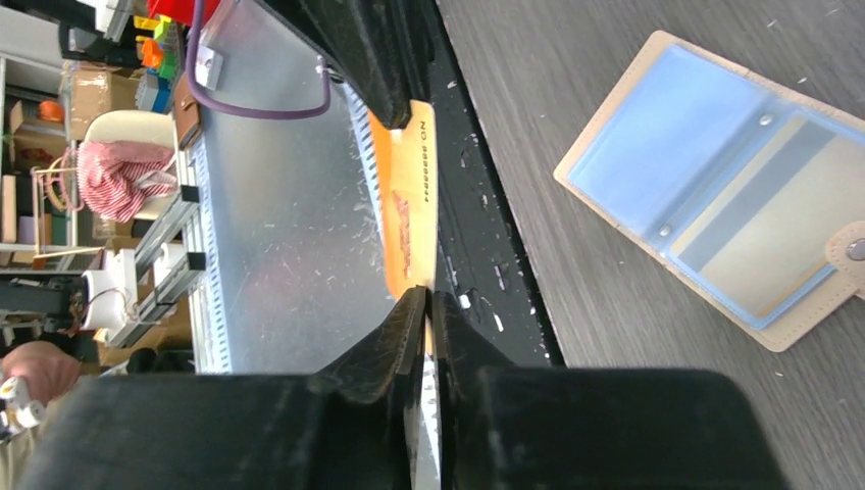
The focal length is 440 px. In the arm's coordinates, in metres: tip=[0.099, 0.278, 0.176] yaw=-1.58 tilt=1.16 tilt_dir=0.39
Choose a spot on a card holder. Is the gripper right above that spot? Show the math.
Card holder: at (713, 160)
Where the gripper would land: (605, 299)
Offset right in the picture ≈ 0.064 m
Offset up in the picture ≈ 0.073 m
Picture right, in the arm's axes = (cos(yaw), sin(yaw)) = (cos(-1.58), sin(-1.58)) = (-0.009, -1.000)
Picture up, in the arm's axes = (-sin(yaw), cos(yaw)) = (1.000, -0.009)
Move = offset right × picture right + offset up × picture up = 0.064 × (-0.009, -1.000) + 0.073 × (1.000, -0.009) = (0.072, -0.065) m
Goal = tip + move = (0.099, 0.278) + (0.072, -0.065) = (0.171, 0.213) m
Distance to move = √(0.072² + (-0.065)²) = 0.097 m
Lined up (within 0.02 m)? 0.097 ≥ 0.02, so no
